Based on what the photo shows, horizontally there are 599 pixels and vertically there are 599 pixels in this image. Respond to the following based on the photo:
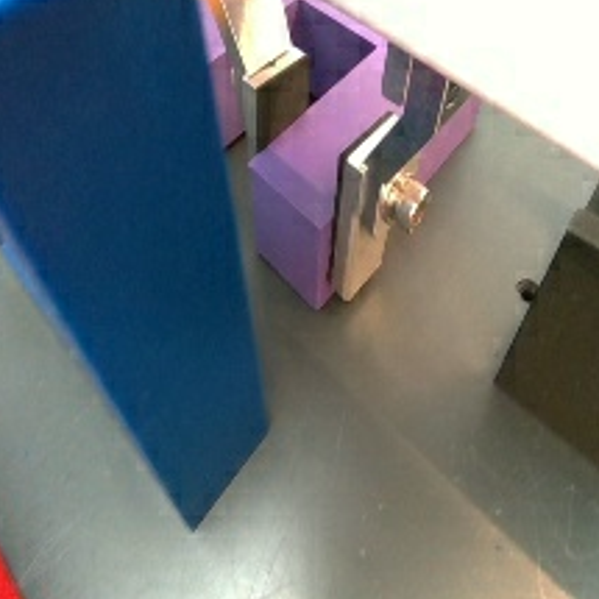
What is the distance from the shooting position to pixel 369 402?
0.130 metres

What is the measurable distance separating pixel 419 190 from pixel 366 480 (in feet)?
0.204

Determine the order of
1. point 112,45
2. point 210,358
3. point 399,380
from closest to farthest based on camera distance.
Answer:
point 112,45, point 210,358, point 399,380

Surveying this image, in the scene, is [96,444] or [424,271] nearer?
[96,444]

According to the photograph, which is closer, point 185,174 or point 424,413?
point 185,174

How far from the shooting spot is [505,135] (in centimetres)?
18.5

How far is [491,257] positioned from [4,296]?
175mm

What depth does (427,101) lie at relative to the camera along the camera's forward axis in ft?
0.354

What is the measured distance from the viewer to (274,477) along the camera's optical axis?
0.393 ft

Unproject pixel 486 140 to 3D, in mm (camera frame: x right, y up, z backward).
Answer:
(77, 49, -184)

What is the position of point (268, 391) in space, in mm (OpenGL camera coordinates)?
(-9, -21, -132)

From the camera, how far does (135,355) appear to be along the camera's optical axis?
0.231ft

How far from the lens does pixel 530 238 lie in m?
0.158

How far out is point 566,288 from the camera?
0.327 feet

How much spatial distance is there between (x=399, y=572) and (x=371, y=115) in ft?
0.382

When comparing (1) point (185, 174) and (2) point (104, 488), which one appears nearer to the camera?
(1) point (185, 174)

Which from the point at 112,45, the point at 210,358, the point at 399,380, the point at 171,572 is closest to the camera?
the point at 112,45

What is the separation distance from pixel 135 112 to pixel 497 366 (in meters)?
0.119

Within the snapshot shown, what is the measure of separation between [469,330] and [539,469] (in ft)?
0.120

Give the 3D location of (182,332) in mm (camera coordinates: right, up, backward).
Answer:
(-21, -5, -78)

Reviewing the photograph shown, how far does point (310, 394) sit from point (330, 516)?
0.092ft

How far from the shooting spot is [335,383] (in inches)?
5.23

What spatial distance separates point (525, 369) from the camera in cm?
12.0
